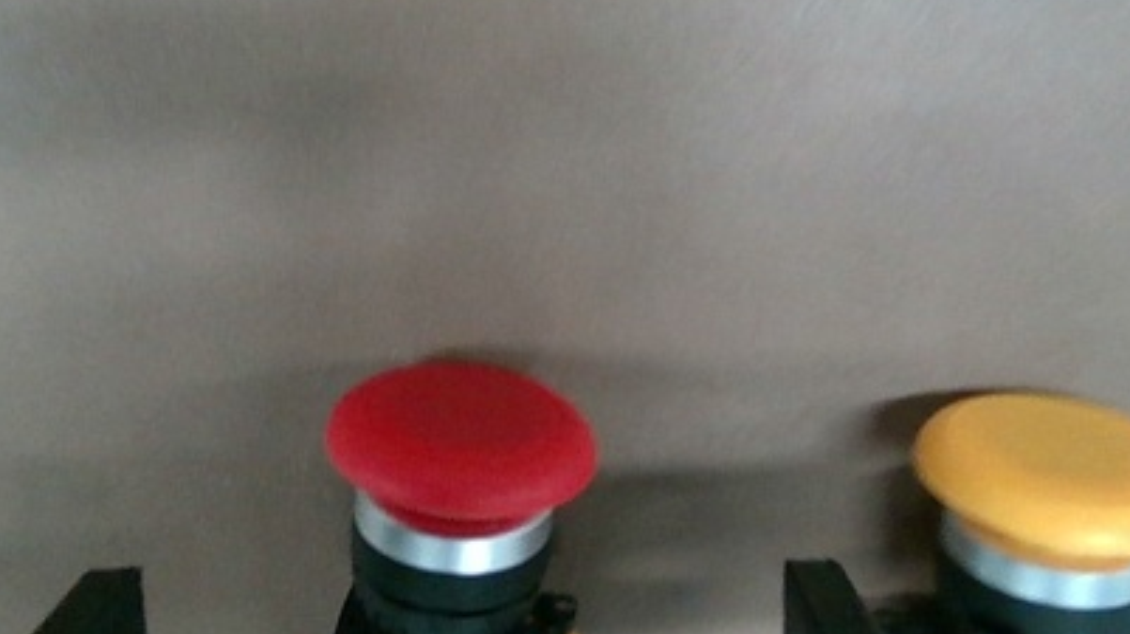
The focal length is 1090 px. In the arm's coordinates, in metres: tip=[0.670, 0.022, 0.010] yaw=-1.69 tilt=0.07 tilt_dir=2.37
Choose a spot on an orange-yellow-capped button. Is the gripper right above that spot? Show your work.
Orange-yellow-capped button: pixel (1066, 494)
Spot straight below the gripper: (464, 584)
Error right in the picture ≈ 0.086 m
Error up in the picture ≈ 0.017 m
Picture right, in the arm's axes = (cos(yaw), sin(yaw)) = (cos(-1.69), sin(-1.69)) = (-0.119, -0.993)
Picture up, in the arm's axes = (-sin(yaw), cos(yaw)) = (0.993, -0.119)
Move = error right × picture right + error up × picture up = 0.086 × (-0.119, -0.993) + 0.017 × (0.993, -0.119) = (0.007, -0.087) m
Goal = tip + move = (0.670, 0.022) + (0.007, -0.087) = (0.677, -0.065) m
Length of the move = √(0.007² + (-0.087)²) = 0.087 m
Lined up (within 0.02 m)? 0.087 ≥ 0.02, so no
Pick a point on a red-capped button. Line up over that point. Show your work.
Red-capped button: pixel (460, 483)
Spot straight below the gripper: (464, 584)
Error right in the picture ≈ 0.001 m
Error up in the picture ≈ 0.020 m
Picture right, in the arm's axes = (cos(yaw), sin(yaw)) = (cos(-1.69), sin(-1.69)) = (-0.119, -0.993)
Picture up, in the arm's axes = (-sin(yaw), cos(yaw)) = (0.993, -0.119)
Move = error right × picture right + error up × picture up = 0.001 × (-0.119, -0.993) + 0.020 × (0.993, -0.119) = (0.020, -0.003) m
Goal = tip + move = (0.670, 0.022) + (0.020, -0.003) = (0.690, 0.019) m
Length of the move = √(0.020² + (-0.003)²) = 0.02022 m
Lined up before moving (within 0.02 m)? 0.02022 ≥ 0.02, so no
